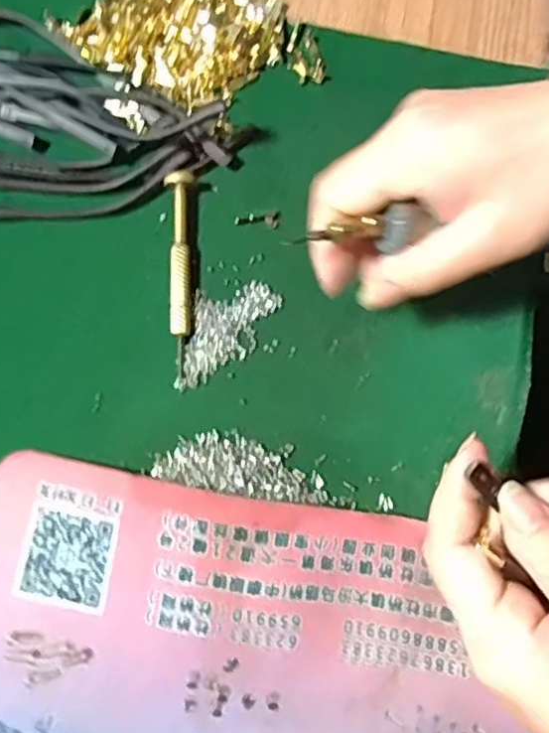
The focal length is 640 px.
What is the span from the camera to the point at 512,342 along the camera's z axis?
0.970 feet

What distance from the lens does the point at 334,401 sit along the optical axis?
0.29 m

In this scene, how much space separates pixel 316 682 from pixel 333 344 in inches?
5.60

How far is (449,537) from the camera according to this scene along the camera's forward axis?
215 millimetres

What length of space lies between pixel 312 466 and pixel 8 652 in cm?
14.7

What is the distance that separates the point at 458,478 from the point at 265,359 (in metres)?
0.11

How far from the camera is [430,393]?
0.969 feet

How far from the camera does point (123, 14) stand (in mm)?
306

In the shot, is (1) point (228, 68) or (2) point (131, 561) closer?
(2) point (131, 561)

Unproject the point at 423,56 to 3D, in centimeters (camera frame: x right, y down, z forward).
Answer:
(7.6, -15.8, 31.9)

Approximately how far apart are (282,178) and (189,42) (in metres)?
0.08

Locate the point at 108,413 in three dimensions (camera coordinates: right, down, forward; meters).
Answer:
(-0.075, 0.021, 0.295)

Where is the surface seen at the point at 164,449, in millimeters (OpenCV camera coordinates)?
(-49, 36, 289)

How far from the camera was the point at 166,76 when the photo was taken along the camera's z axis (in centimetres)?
30.3

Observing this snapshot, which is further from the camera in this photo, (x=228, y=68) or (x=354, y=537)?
(x=228, y=68)

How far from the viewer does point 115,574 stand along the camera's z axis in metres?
0.28

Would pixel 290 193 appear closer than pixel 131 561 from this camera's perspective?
No

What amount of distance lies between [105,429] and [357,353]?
0.12m

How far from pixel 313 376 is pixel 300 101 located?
137 millimetres

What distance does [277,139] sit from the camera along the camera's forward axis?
309 millimetres

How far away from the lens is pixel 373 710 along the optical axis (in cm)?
27.5
